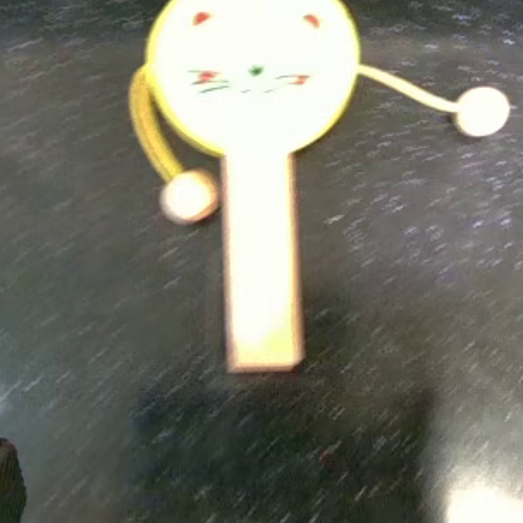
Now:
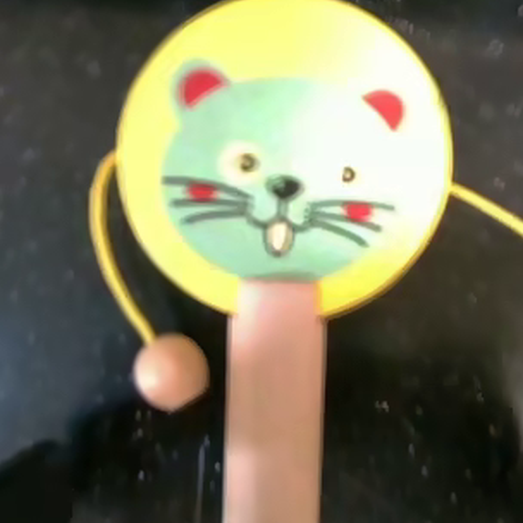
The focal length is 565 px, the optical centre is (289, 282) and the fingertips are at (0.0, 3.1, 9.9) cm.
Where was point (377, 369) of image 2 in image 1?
[328, 195]
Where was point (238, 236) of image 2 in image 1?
[230, 99]
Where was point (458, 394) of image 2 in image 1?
[383, 205]
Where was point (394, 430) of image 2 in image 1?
[342, 236]
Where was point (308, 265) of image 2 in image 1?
[274, 113]
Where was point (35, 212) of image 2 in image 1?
[91, 115]
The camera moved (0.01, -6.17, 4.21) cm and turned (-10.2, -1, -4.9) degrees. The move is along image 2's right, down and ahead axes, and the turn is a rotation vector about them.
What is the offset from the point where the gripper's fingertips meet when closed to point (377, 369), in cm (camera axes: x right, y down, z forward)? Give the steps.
Same point in image 1: (328, 195)
Lens distortion: small
With the camera's turn undone = (328, 195) rotated by (10.2, 1, 4.9) degrees = (352, 92)
Disparity in y = 92 - 369 = -277 px
Pixels from centre = 92 - 282 = -190 px
Depth = (focal length * move down - pixels from centre * move ahead) / disparity = (565 * (-6.17) - (-190) * 4.21) / (-277) = (-3486.05 - (-799.9)) / (-277) = -2686.15 / (-277) = 9.7 cm
Right of the camera = (x - centre x) * depth / focal length = (377 - 289) * 9.7 / 565 = 1.5 cm
Down from the camera = (y - centre y) * depth / focal length = (369 - 282) * 9.7 / 565 = 1.5 cm
From the fingertips = (right, down, depth) - fingertips = (1.5, 1.5, 9.7) - (0.0, 3.1, 9.9) = (1.5, -1.6, -0.2) cm
If I closed now, would that point be between the fingertips? maybe
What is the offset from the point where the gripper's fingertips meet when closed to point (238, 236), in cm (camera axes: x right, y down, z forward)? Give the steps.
Same point in image 1: (230, 99)
Lens distortion: small
With the camera's turn undone = (230, 99) rotated by (10.2, 1, 4.9) degrees = (257, -24)
Disparity in y = -24 - 236 = -260 px
Pixels from centre = -24 - 282 = -306 px
Depth = (focal length * move down - pixels from centre * move ahead) / disparity = (565 * (-6.17) - (-306) * 4.21) / (-260) = (-3486.05 - (-1288.26)) / (-260) = -2197.79 / (-260) = 8.5 cm
Right of the camera = (x - centre x) * depth / focal length = (238 - 289) * 8.5 / 565 = -0.8 cm
Down from the camera = (y - centre y) * depth / focal length = (236 - 282) * 8.5 / 565 = -0.7 cm
From the fingertips = (right, down, depth) - fingertips = (-0.8, -0.7, 8.5) - (0.0, 3.1, 9.9) = (-0.8, -3.8, -1.4) cm
If I closed now, would that point be between the fingertips? no
